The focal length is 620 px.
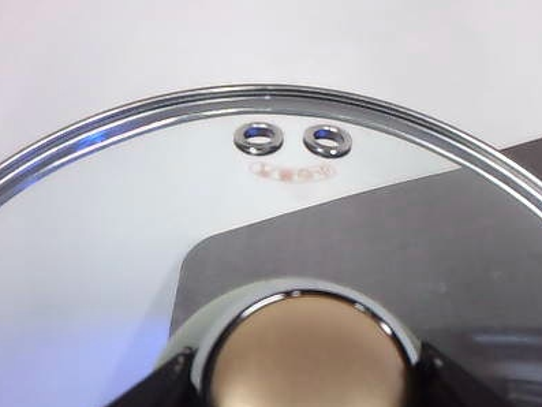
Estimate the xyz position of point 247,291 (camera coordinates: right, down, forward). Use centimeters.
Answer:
(-0.5, 2.0, 13.8)

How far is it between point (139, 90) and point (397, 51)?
0.321m

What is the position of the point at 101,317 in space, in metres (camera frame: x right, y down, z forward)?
(-0.061, 0.041, 0.226)

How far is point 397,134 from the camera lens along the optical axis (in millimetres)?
198

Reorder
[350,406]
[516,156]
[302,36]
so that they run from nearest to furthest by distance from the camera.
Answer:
1. [350,406]
2. [302,36]
3. [516,156]

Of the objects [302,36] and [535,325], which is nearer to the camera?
[535,325]

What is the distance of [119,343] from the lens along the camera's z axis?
0.226m

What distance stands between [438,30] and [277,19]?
0.188m

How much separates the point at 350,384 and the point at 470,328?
131 mm

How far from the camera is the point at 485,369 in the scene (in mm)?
214

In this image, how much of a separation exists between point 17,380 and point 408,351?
0.500 feet

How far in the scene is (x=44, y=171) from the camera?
19.1cm

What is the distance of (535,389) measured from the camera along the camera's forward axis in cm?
20.9

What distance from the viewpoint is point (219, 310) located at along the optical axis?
0.125 metres

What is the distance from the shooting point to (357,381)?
10.7cm

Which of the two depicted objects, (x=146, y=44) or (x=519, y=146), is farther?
(x=519, y=146)

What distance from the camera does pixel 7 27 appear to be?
0.735 m

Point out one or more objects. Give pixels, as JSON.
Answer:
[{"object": "lid", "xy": [269, 268]}]
